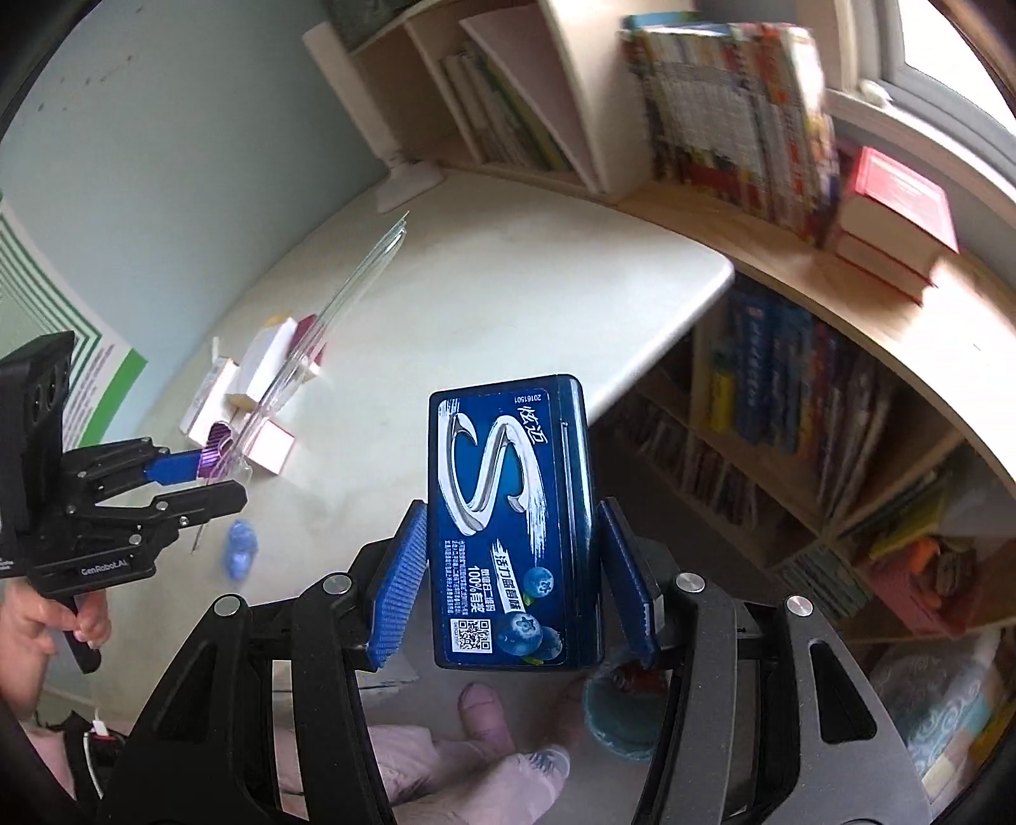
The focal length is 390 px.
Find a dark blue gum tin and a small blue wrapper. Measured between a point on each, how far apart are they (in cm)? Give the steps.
Dark blue gum tin: pixel (512, 527), depth ≈ 10.6 cm
Small blue wrapper: pixel (240, 549), depth ≈ 25.0 cm
Difference in the image plane ≈ 24.0 cm
Depth difference = 25.0 - 10.6 = 14.4 cm
Straight-line distance = √(difference in the image plane² + depth difference²) = √(24.0² + 14.4²) = 28.0 cm
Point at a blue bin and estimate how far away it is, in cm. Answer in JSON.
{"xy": [620, 721], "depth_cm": 51.5}
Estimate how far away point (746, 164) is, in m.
0.25
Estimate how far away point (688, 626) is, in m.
0.07
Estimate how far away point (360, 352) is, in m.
0.35
